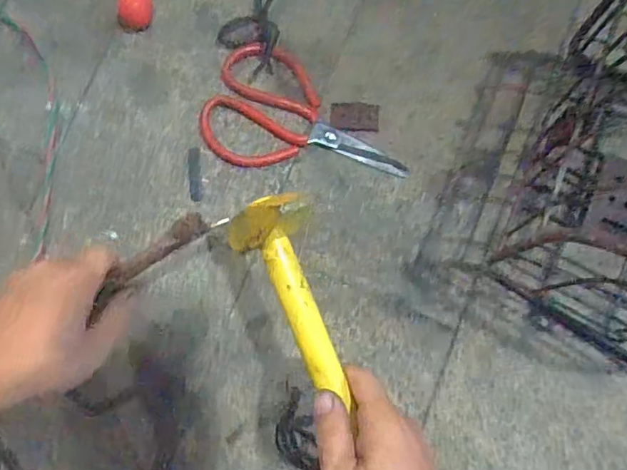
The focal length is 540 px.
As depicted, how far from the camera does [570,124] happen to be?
1.731 ft

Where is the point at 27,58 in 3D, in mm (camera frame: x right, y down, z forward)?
(-254, -157, 466)

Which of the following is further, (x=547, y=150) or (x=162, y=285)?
(x=547, y=150)

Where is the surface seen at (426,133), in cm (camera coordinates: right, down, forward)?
(10.6, -9.5, 51.7)

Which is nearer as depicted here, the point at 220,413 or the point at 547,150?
the point at 220,413

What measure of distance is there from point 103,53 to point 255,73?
5.48 inches

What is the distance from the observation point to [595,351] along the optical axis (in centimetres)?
51.5

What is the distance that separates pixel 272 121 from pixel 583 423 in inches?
15.48

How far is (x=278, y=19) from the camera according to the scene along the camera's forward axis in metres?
0.501

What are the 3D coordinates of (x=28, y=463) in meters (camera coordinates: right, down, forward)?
(-0.242, 0.194, 0.444)

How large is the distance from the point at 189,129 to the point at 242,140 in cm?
4.9

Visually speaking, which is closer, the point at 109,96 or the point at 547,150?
the point at 109,96

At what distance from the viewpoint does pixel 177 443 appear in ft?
1.517

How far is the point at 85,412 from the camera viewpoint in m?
0.451

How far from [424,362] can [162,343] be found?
236mm

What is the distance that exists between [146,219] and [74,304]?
0.521ft

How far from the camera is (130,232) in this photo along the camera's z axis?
1.552 feet

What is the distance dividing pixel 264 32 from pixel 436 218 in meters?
0.234

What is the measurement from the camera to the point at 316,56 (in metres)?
0.505

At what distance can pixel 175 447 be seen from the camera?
46.2 centimetres

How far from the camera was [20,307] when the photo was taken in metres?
0.318
